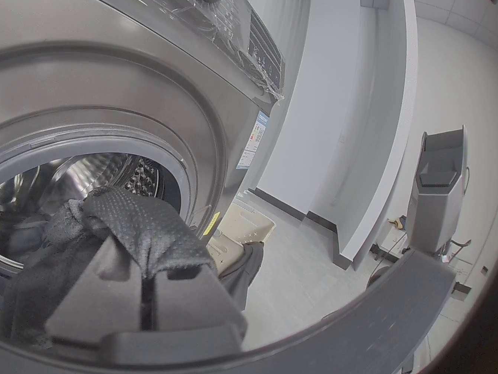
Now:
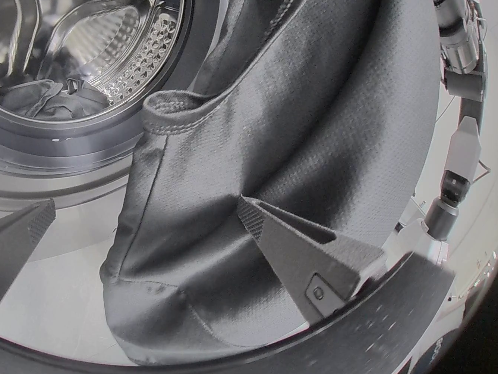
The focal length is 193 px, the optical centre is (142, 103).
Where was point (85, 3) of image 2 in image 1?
hidden
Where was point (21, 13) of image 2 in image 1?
hidden
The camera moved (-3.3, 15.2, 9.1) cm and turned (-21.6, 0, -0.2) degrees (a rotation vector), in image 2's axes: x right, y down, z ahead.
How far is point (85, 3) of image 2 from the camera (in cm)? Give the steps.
In image 1: hidden, so can't triangulate
Depth by eye ≈ 37.6 cm
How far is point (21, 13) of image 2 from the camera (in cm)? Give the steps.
In image 1: hidden, so can't triangulate
Depth by eye ≈ 32.0 cm
